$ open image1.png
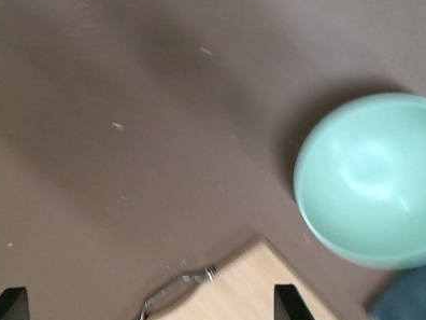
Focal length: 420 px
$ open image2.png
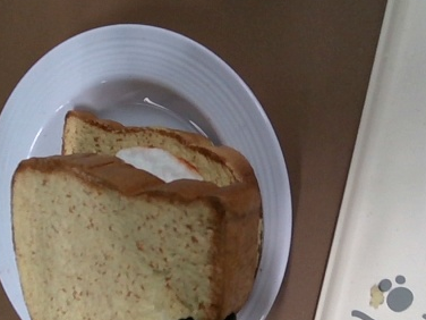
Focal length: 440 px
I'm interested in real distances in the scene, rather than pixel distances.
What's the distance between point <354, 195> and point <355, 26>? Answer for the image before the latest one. Roughly 14.1 cm.
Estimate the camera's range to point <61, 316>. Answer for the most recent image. Roughly 20.4 cm.
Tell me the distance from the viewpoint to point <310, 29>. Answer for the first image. Roughly 33.9 cm.
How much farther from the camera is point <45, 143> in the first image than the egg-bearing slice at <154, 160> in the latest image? 16.0 cm.
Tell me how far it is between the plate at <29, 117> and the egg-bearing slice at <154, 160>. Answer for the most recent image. Roughly 10.8 cm.
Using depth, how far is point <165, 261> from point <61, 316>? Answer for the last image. Roughly 8.4 cm.
